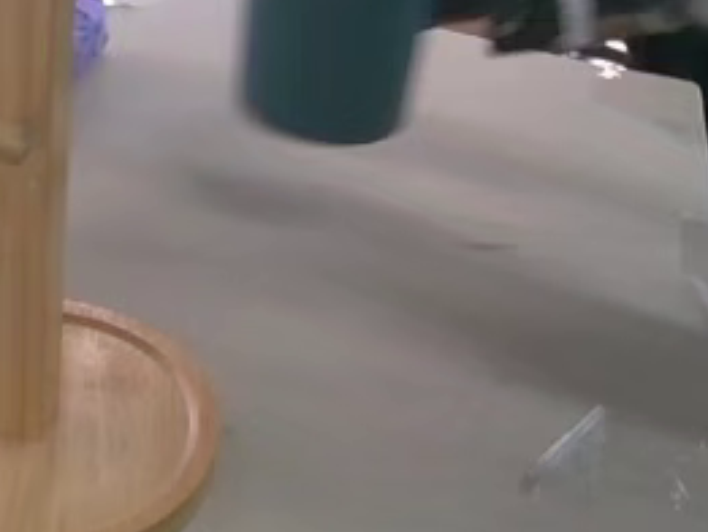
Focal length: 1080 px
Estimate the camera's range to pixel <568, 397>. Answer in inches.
I'd say 16.1 in.
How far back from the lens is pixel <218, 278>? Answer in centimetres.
43.6 cm or so.
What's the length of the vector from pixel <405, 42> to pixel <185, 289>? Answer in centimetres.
The distance is about 13.4 cm.
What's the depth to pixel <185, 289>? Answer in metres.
It's roughly 0.424 m from the lens.
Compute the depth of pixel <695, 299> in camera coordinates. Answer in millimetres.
Maybe 481 mm.
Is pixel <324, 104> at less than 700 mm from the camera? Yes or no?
yes
